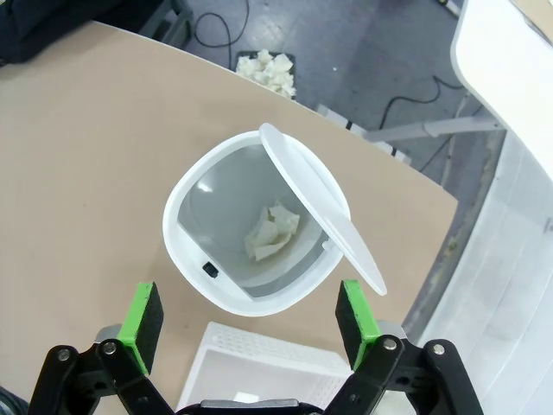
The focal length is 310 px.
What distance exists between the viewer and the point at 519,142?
446 mm

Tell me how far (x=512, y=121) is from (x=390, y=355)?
0.54 metres

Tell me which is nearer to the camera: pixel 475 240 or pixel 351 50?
pixel 351 50

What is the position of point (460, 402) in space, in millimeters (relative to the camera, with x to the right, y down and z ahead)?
(51, 52, 65)

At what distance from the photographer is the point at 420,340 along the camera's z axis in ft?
4.72

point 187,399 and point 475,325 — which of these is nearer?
point 187,399

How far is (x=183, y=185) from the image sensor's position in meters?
0.21

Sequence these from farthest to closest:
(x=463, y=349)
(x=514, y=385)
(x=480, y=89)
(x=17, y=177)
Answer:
(x=463, y=349), (x=514, y=385), (x=480, y=89), (x=17, y=177)

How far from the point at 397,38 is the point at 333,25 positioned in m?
0.32

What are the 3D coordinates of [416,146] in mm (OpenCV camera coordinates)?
(639, -315, 1330)

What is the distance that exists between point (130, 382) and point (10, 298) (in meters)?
0.42

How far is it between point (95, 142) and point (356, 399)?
353 mm

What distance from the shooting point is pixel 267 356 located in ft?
1.06

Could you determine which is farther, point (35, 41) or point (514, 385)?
point (514, 385)

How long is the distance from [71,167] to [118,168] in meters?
0.06

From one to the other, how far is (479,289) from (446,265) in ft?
0.81

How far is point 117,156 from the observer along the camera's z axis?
31.8 cm

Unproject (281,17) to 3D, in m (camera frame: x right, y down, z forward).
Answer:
(0.018, -0.818, 1.131)

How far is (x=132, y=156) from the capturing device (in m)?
0.32

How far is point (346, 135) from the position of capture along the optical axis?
1.203 feet

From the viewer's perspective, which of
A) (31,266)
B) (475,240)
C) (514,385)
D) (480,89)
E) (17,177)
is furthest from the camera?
(475,240)

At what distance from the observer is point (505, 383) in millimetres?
884

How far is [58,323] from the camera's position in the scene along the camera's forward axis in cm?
33.7
